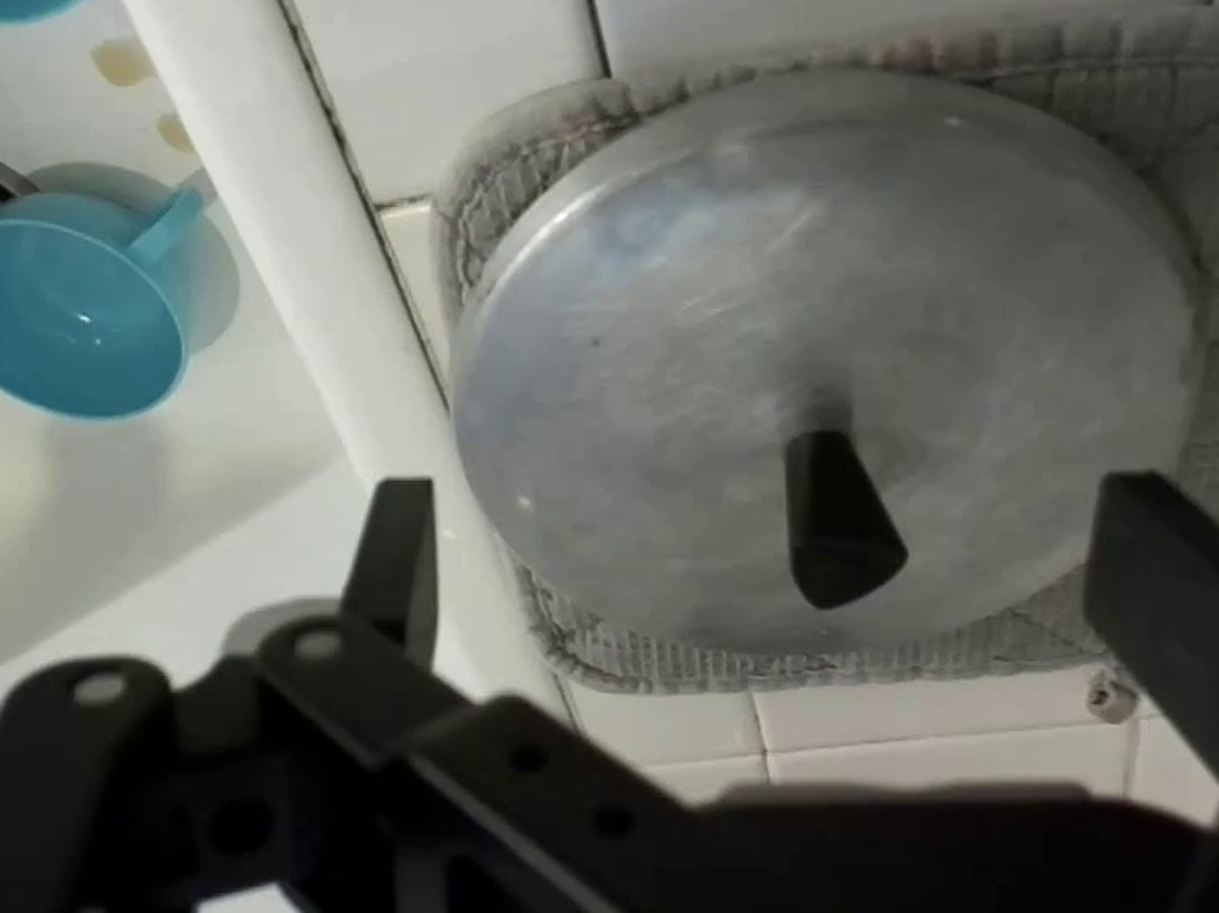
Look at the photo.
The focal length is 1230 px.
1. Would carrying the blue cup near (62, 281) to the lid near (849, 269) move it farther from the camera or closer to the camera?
closer
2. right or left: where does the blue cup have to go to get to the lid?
right
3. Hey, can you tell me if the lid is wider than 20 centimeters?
no
